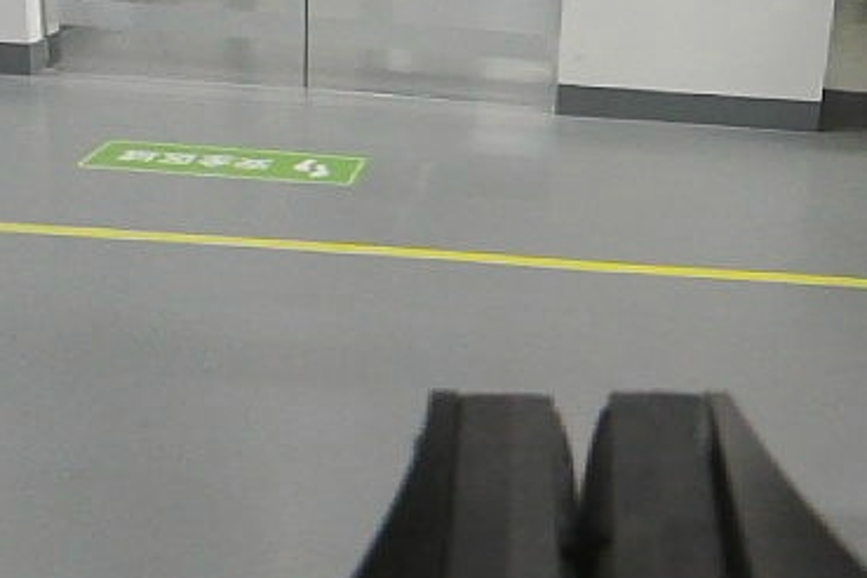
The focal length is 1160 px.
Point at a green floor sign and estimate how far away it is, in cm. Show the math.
Location: (280, 165)
Opposite edges: (91, 153), (360, 171)
Size in the image = √((360 − 91)² + (171 − 153)²) = 270 px
Actual size ≈ 77.7 cm
Depth = focal length × actual size / size in the image = 1160 × 77.7 / 270 = 333.8 cm
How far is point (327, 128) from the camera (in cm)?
379.4
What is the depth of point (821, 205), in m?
3.396
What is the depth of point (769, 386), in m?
2.258
